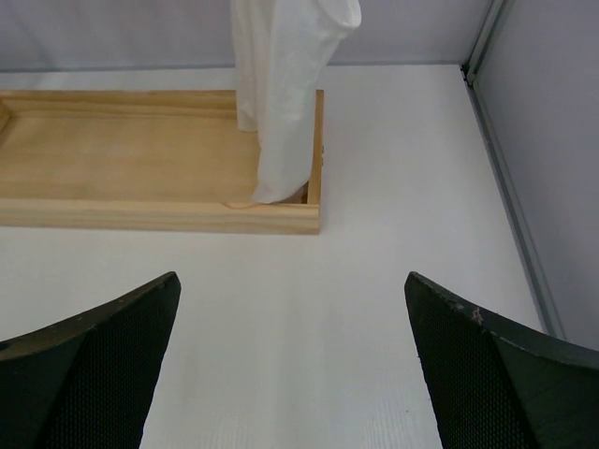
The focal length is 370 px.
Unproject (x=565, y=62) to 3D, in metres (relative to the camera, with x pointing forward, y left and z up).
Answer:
(0.449, -0.330, 0.205)

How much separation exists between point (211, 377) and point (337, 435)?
5.96 inches

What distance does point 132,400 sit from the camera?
0.107m

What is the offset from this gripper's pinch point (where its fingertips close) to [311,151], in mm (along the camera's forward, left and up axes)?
(248, -16, 103)

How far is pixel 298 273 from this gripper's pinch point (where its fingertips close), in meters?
0.329

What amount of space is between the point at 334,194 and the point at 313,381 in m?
0.259

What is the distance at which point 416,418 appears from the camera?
384 millimetres

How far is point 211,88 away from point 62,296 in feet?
1.405

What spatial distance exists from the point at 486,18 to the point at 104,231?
0.714 metres

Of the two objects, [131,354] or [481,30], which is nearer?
[131,354]

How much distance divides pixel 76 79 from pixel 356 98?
54.2cm

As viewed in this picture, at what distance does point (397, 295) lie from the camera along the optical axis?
456mm

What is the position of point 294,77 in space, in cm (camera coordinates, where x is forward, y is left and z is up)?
(28.9, 0.4, 11.9)

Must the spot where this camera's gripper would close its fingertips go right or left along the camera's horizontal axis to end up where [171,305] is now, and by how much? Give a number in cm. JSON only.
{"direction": "left", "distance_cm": 4.5}

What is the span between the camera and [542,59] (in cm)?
49.4

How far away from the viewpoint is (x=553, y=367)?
0.063m

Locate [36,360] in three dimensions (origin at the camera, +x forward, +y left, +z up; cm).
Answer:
(6.8, 5.0, -2.5)

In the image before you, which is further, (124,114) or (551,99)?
(124,114)

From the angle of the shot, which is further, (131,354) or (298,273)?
(298,273)

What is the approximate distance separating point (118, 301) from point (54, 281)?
18.29 inches

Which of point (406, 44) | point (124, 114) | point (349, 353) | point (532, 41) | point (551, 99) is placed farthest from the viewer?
point (406, 44)

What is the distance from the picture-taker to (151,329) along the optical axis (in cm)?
12.0

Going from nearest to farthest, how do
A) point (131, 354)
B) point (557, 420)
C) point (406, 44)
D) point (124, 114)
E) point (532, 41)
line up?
1. point (557, 420)
2. point (131, 354)
3. point (532, 41)
4. point (124, 114)
5. point (406, 44)

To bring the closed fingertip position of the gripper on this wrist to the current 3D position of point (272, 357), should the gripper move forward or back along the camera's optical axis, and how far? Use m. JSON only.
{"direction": "forward", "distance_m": 0.273}

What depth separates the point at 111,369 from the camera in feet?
0.312

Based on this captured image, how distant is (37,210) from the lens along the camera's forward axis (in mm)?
488

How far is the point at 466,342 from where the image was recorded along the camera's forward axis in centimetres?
9.7
